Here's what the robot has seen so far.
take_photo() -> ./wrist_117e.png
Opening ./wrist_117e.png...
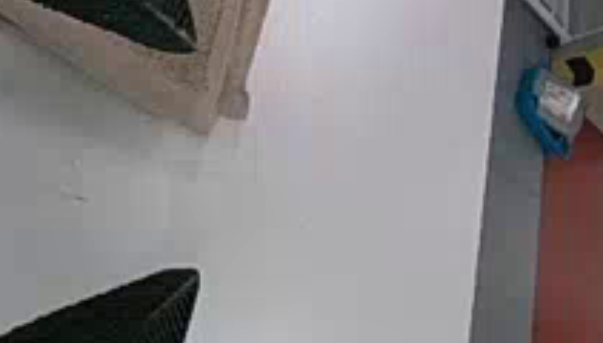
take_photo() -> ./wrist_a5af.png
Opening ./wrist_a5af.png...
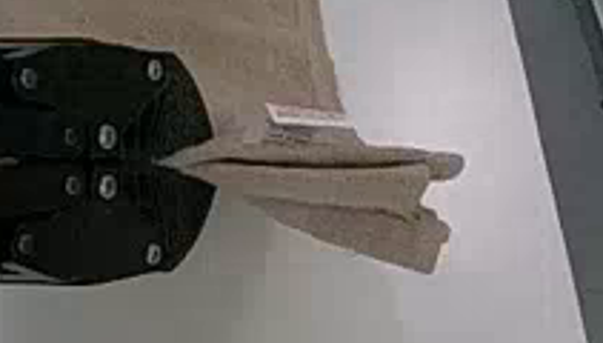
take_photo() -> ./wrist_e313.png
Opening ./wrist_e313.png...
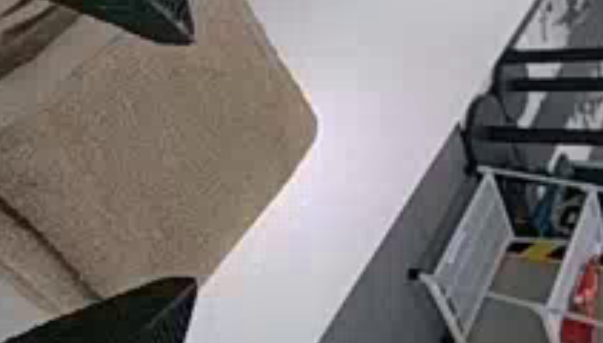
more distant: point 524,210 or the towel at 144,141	point 524,210
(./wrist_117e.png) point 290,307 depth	31.4 cm
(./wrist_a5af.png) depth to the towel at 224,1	37.8 cm
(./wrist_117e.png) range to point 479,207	43.4 cm
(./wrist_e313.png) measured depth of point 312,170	47.7 cm
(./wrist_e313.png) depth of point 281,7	44.4 cm
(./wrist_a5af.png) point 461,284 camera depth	35.4 cm
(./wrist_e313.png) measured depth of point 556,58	208.6 cm
